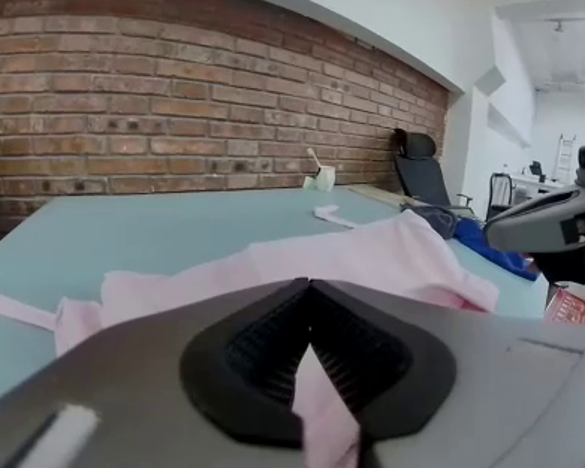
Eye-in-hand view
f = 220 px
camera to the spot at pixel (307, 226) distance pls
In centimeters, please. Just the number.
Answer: 52.4
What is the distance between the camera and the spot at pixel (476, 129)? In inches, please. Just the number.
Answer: 49.8
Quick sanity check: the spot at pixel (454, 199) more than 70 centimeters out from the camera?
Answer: yes
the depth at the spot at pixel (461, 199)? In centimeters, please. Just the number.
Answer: 142.4
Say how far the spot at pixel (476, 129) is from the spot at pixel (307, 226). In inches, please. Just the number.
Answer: 66.9
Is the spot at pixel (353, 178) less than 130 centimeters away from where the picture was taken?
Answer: yes
